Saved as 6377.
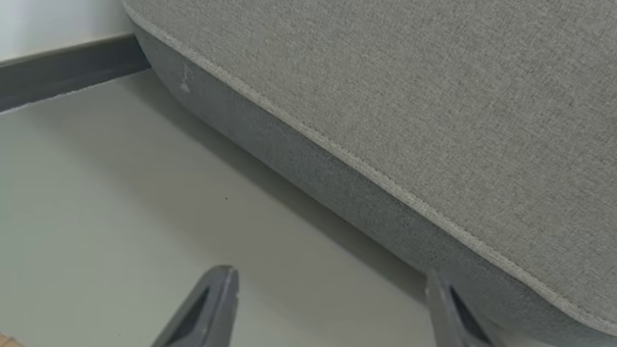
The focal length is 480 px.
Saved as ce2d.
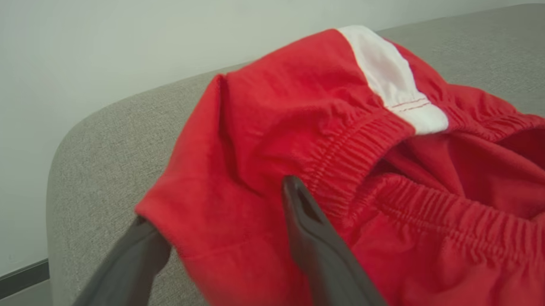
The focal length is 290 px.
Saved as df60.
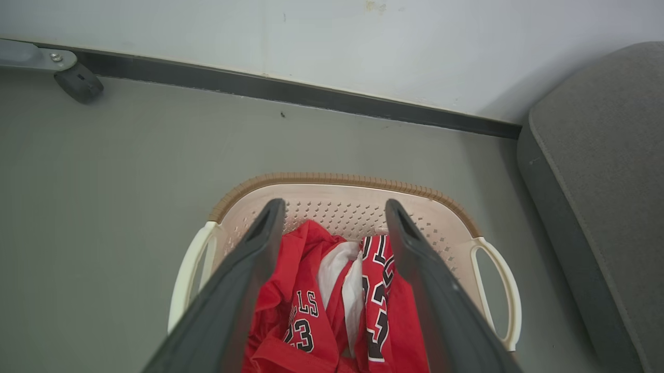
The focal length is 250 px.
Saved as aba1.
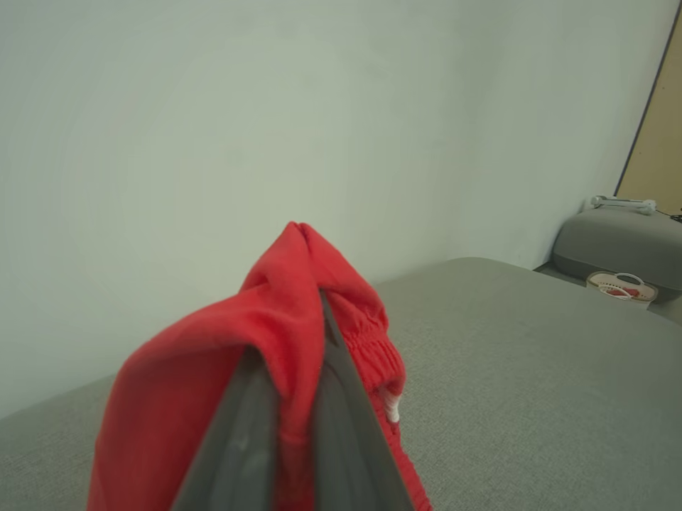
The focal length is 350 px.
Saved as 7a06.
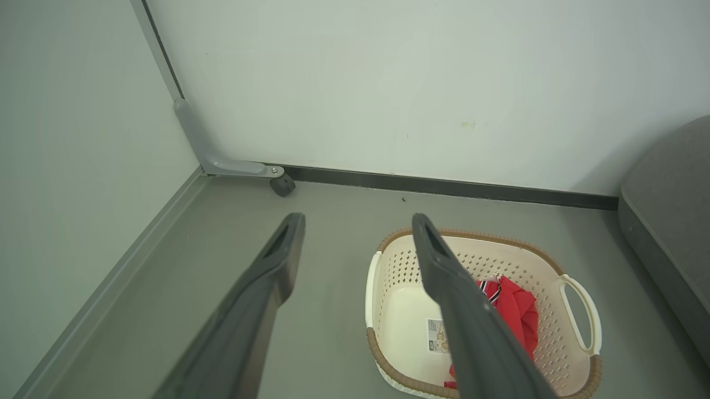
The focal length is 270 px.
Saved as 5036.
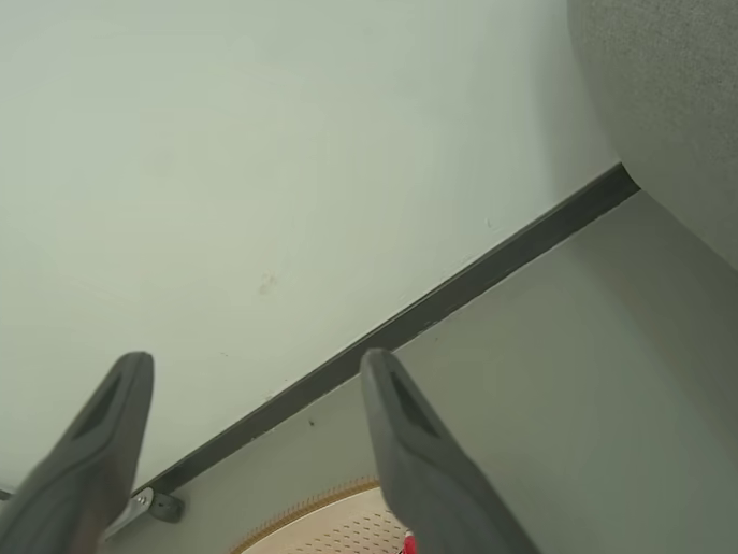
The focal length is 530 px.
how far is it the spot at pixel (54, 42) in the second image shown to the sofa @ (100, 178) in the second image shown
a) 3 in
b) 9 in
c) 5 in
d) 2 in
b
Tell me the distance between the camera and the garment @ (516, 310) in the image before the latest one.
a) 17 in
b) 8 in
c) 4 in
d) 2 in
a
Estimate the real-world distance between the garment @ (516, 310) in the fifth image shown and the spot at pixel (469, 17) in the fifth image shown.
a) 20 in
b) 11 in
a
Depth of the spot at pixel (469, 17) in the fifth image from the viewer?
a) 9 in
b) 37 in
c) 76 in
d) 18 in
d
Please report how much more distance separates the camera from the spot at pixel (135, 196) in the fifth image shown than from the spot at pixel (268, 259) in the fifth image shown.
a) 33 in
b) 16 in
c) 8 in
b
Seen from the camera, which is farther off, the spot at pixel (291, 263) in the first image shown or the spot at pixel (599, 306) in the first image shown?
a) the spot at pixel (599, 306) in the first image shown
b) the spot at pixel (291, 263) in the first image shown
b
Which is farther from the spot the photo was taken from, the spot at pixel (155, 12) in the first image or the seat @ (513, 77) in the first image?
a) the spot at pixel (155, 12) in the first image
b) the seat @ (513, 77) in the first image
a
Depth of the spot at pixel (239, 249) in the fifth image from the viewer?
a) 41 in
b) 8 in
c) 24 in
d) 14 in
c
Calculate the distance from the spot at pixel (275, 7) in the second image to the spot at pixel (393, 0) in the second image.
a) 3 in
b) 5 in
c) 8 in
c
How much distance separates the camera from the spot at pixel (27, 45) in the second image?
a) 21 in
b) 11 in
b
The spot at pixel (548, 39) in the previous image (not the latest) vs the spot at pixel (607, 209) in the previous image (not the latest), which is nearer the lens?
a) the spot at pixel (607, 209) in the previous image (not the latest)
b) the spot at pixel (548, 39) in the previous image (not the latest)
b
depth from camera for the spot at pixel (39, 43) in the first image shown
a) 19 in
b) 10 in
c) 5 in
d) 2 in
a
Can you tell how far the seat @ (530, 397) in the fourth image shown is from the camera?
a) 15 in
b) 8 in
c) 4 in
a
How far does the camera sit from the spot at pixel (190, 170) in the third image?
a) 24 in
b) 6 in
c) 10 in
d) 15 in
d
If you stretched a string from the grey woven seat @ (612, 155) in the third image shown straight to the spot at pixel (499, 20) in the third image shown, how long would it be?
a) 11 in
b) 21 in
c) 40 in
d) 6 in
a
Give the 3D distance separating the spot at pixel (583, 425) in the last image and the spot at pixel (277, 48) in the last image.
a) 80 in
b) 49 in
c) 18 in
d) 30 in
c
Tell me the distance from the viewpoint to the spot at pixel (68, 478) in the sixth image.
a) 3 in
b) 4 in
a
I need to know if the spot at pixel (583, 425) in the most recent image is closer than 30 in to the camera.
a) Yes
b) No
a
